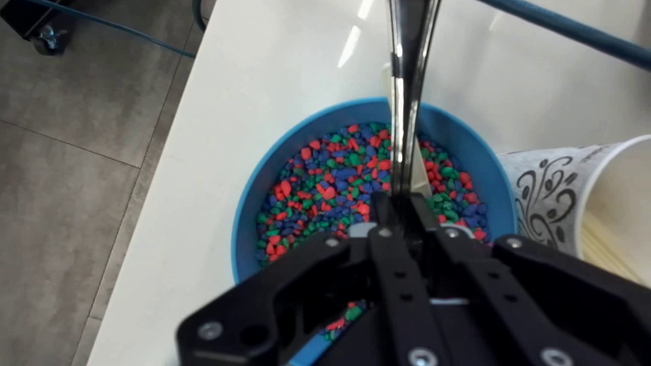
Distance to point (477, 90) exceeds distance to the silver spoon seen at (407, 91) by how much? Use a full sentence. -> The depth offset of point (477, 90) relative to the silver spoon seen at (407, 91) is 5 inches.
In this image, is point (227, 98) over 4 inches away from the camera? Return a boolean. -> True
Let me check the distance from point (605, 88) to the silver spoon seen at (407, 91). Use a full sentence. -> The segment joining point (605, 88) and the silver spoon seen at (407, 91) has a length of 10 inches.
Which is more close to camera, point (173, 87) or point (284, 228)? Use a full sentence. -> Between point (173, 87) and point (284, 228), the one more in the foreground is point (284, 228).
